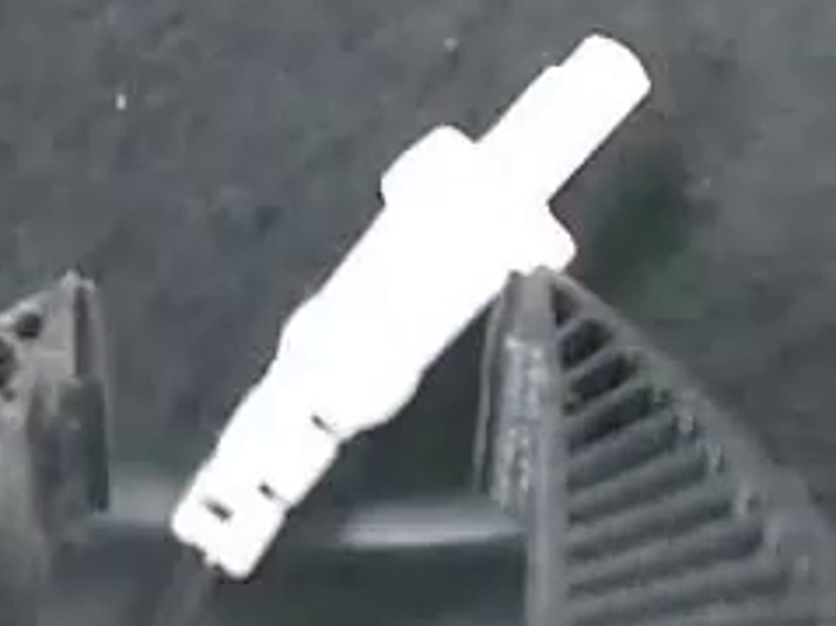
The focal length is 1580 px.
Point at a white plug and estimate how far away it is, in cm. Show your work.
Location: (466, 222)
Edges: (176, 511), (636, 61)
Span in the image = sqrt((636 - 176)**2 + (511 - 61)**2) = 644 px
Actual span ~ 5.5 cm
Depth = focal length * actual span / span in the image = 1580 * 5.5 / 644 = 13.5 cm
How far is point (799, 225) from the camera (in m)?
0.138
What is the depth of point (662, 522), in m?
0.101
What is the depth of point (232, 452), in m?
0.130
